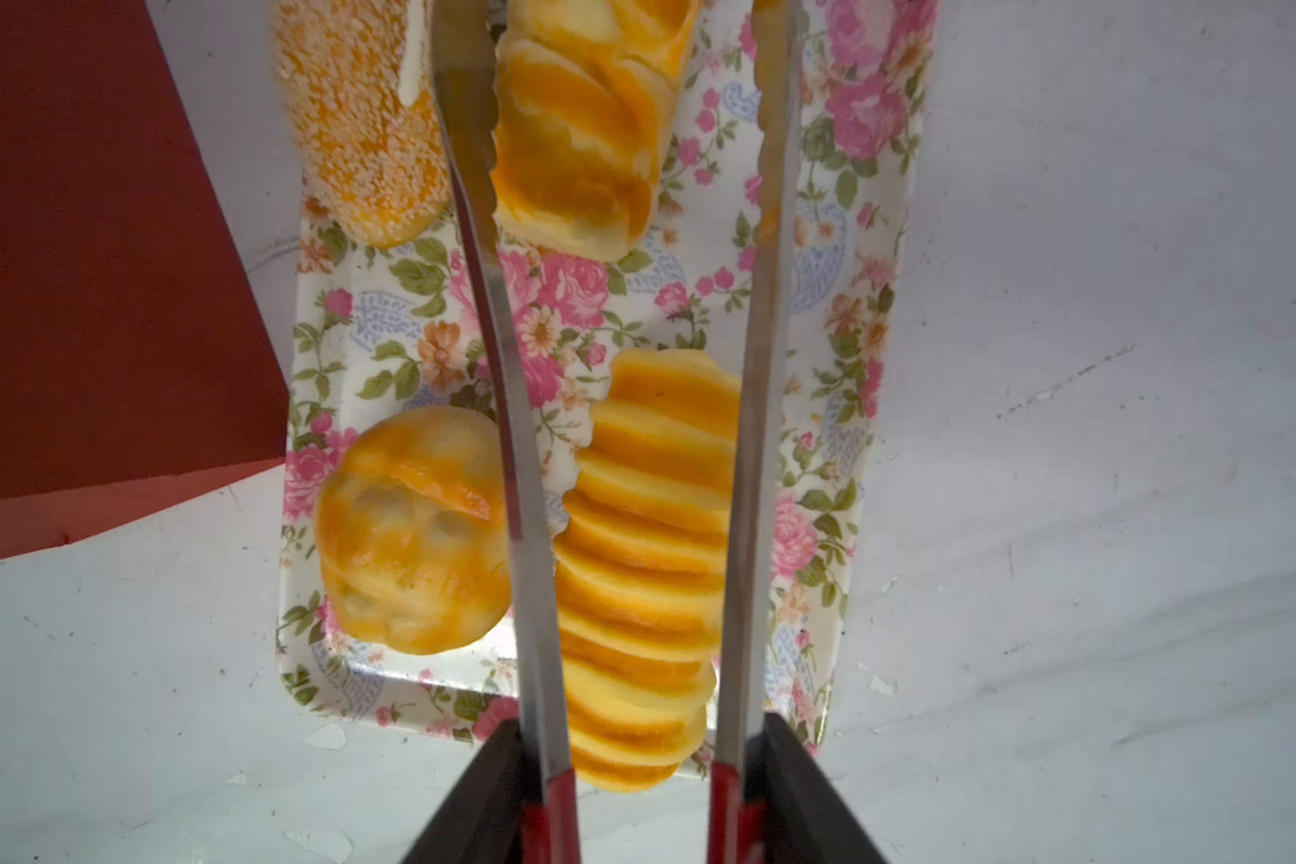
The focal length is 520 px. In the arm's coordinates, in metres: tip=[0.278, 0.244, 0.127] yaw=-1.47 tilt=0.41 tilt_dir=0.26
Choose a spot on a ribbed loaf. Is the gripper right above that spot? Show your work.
Ribbed loaf: at (648, 556)
Where the gripper would land: (653, 607)
Gap right in the picture ≈ -0.002 m
Gap up in the picture ≈ 0.015 m
Picture right, in the arm's axes = (cos(yaw), sin(yaw)) = (cos(-1.47), sin(-1.47)) = (0.101, -0.995)
Picture up, in the arm's axes = (-sin(yaw), cos(yaw)) = (0.995, 0.101)
Move = gap right × picture right + gap up × picture up = -0.002 × (0.101, -0.995) + 0.015 × (0.995, 0.101) = (0.015, 0.004) m
New position = tip + move = (0.278, 0.244) + (0.015, 0.004) = (0.293, 0.248) m
Distance to move = √(0.015² + 0.004²) = 0.016 m
Lined up (within 0.02 m)? 0.016 < 0.02, so yes
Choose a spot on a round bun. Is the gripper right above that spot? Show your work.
Round bun: at (409, 533)
Where the gripper would land: (653, 607)
Gap right in the picture ≈ -0.077 m
Gap up in the picture ≈ 0.022 m
Picture right, in the arm's axes = (cos(yaw), sin(yaw)) = (cos(-1.47), sin(-1.47)) = (0.101, -0.995)
Picture up, in the arm's axes = (-sin(yaw), cos(yaw)) = (0.995, 0.101)
Move = gap right × picture right + gap up × picture up = -0.077 × (0.101, -0.995) + 0.022 × (0.995, 0.101) = (0.014, 0.079) m
New position = tip + move = (0.278, 0.244) + (0.014, 0.079) = (0.292, 0.323) m
Distance to move = √(0.014² + 0.079²) = 0.080 m
Lined up (within 0.02 m)? 0.080 ≥ 0.02, so no
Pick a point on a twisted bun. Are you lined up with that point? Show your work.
Twisted bun: at (587, 136)
Where the gripper would land: (653, 607)
Gap right in the picture ≈ -0.021 m
Gap up in the picture ≈ 0.133 m
Picture right, in the arm's axes = (cos(yaw), sin(yaw)) = (cos(-1.47), sin(-1.47)) = (0.101, -0.995)
Picture up, in the arm's axes = (-sin(yaw), cos(yaw)) = (0.995, 0.101)
Move = gap right × picture right + gap up × picture up = -0.021 × (0.101, -0.995) + 0.133 × (0.995, 0.101) = (0.130, 0.034) m
New position = tip + move = (0.278, 0.244) + (0.130, 0.034) = (0.408, 0.278) m
Distance to move = √(0.130² + 0.034²) = 0.134 m
Lined up (within 0.02 m)? 0.134 ≥ 0.02, so no
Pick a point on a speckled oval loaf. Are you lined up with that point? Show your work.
Speckled oval loaf: at (356, 119)
Where the gripper would land: (653, 607)
Gap right in the picture ≈ -0.089 m
Gap up in the picture ≈ 0.139 m
Picture right, in the arm's axes = (cos(yaw), sin(yaw)) = (cos(-1.47), sin(-1.47)) = (0.101, -0.995)
Picture up, in the arm's axes = (-sin(yaw), cos(yaw)) = (0.995, 0.101)
Move = gap right × picture right + gap up × picture up = -0.089 × (0.101, -0.995) + 0.139 × (0.995, 0.101) = (0.129, 0.103) m
New position = tip + move = (0.278, 0.244) + (0.129, 0.103) = (0.407, 0.347) m
Distance to move = √(0.129² + 0.103²) = 0.165 m
Lined up (within 0.02 m)? 0.165 ≥ 0.02, so no
